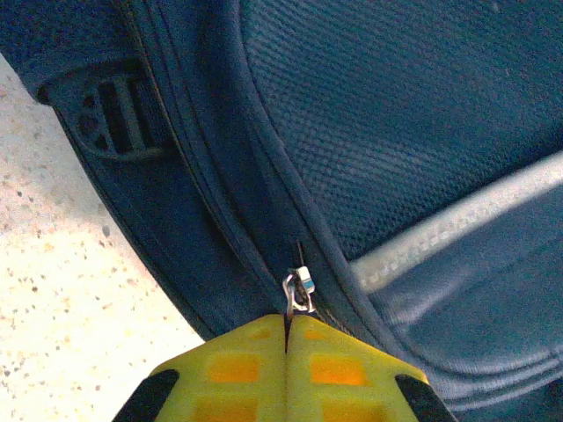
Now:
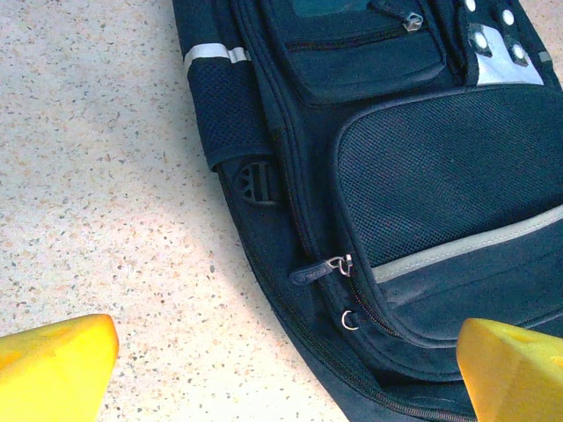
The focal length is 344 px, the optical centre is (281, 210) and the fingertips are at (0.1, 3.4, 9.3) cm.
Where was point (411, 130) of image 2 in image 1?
out of view
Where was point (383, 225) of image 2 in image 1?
[366, 165]
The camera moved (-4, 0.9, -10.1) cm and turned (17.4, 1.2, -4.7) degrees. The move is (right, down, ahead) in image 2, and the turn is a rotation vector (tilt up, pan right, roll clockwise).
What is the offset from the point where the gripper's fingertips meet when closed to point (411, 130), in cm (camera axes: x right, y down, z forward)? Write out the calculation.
Same point in image 1: out of view, so can't triangulate
Depth ≈ 22.5 cm
Right of the camera = (x − centre x) × depth / focal length = (411 − 281) × 22.5 / 344 = 8.5 cm
Down from the camera = (y − centre y) × depth / focal length = (130 − 210) × 22.5 / 344 = -5.2 cm
Offset = (right, down, depth) − fingertips = (8.5, -5.2, 22.5) − (0.1, 3.4, 9.3) = (8.4, -8.6, 13.2) cm
Would the fingertips close on that exact spot? no
